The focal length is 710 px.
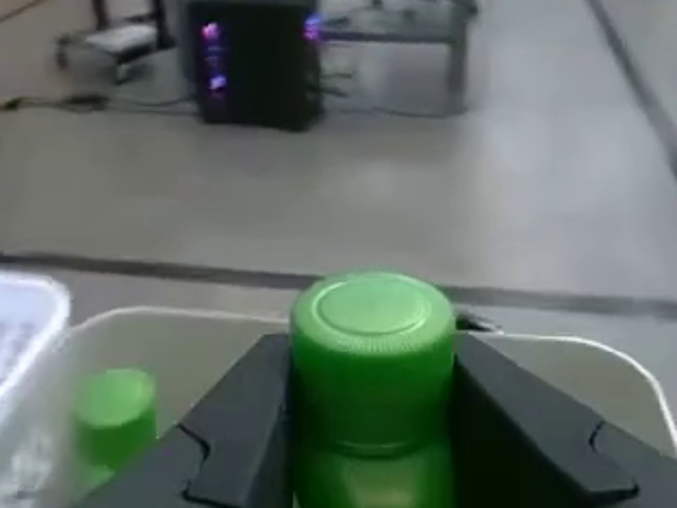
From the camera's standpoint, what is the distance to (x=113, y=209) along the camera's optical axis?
2196 mm

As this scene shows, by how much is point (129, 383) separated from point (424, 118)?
2.694 m

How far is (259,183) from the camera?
91.88 inches

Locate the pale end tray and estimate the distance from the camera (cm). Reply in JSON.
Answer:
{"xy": [604, 389], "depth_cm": 22.6}

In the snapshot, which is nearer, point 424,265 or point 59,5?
point 424,265

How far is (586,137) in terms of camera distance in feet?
8.615

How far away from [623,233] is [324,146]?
1.067 metres

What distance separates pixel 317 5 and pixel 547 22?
1799mm

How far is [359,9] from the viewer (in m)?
3.135

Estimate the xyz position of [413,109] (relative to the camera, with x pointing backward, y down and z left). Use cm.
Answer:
(-286.1, -58.7, -30.1)

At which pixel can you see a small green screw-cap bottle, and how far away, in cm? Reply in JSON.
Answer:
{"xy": [365, 417], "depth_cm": 8.9}

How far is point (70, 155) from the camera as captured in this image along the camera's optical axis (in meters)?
2.538

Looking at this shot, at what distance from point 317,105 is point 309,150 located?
12.03 inches

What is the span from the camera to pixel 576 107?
2867 mm

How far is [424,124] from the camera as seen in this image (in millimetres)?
2736

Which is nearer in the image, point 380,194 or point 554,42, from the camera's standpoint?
point 380,194

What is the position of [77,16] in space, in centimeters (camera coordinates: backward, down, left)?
(-414.3, -143.8, 158.3)

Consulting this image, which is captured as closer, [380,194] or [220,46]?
[380,194]

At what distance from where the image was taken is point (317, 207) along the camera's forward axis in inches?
86.83
